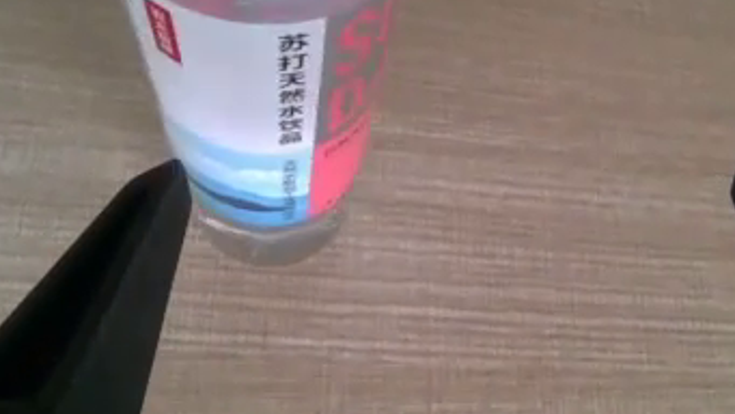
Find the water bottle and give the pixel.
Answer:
[253, 24]

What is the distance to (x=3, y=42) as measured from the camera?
0.888 feet

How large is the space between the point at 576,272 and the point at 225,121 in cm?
15.9

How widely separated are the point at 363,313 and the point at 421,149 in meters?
0.070

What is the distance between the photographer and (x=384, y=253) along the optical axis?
26.5cm

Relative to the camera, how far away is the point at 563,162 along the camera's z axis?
28.8 centimetres

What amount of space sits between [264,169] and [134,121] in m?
0.093

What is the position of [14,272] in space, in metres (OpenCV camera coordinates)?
(-0.120, 0.022, 0.245)

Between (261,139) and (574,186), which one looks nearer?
(261,139)

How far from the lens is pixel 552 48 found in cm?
30.6

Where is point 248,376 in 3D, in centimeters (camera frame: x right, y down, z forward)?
(-4.0, 5.8, 24.5)

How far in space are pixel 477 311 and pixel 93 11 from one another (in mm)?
188

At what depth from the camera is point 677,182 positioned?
29.3 cm

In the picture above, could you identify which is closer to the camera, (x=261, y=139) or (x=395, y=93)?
(x=261, y=139)

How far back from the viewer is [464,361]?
0.255 metres

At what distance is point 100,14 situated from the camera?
0.919 ft

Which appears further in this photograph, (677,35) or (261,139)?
(677,35)

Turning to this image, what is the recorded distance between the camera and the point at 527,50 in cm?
30.3
